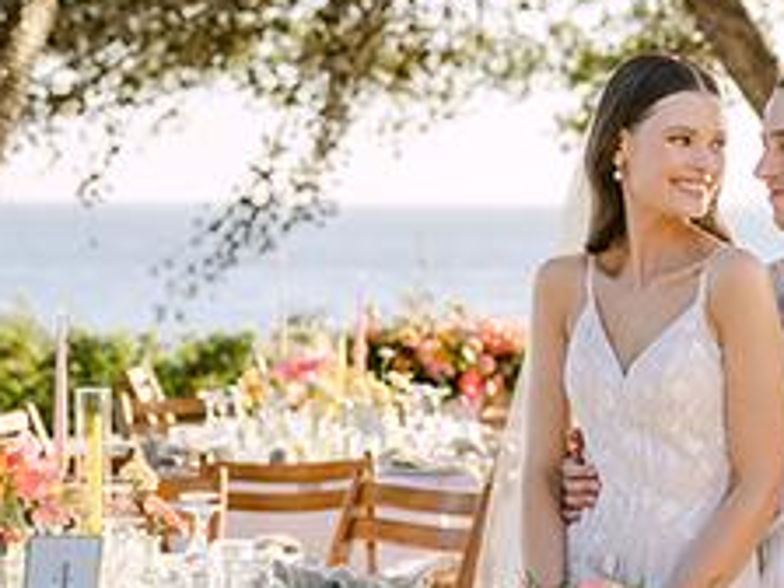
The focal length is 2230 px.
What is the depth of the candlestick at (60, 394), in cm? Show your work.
Edge pixels: (61, 318), (61, 470)
Physical span ≈ 29.0 cm
Apparent span = 470 - 318 = 152 px
Distance = focal length · physical span / apparent span = 2230 · 29.0 / 152 = 425.5 cm
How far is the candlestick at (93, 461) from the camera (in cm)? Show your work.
Edge pixels: (93, 386), (93, 535)
Physical span ≈ 28.0 cm
Apparent span = 535 - 386 = 149 px
Distance = focal length · physical span / apparent span = 2230 · 28.0 / 149 = 419.1 cm
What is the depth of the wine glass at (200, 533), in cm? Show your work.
Edge pixels: (202, 492), (191, 563)
Physical span ≈ 14.7 cm
Apparent span = √((202 - 191)² + (563 - 492)²) = 72 px
Distance = focal length · physical span / apparent span = 2230 · 14.7 / 72 = 455.3 cm
